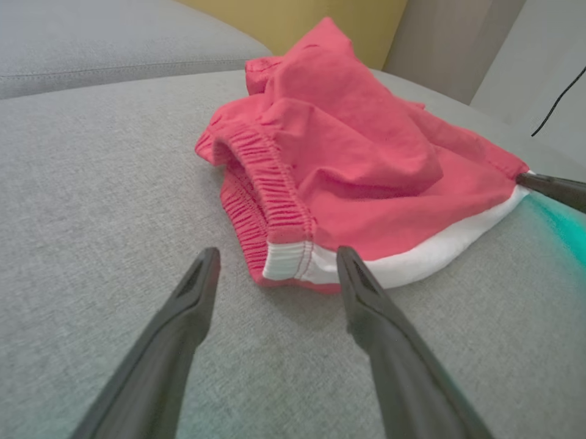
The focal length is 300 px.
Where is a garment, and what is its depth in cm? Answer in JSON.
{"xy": [356, 172], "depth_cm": 15.4}
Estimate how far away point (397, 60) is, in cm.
80.4
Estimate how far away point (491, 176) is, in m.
0.243
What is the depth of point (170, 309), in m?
0.077
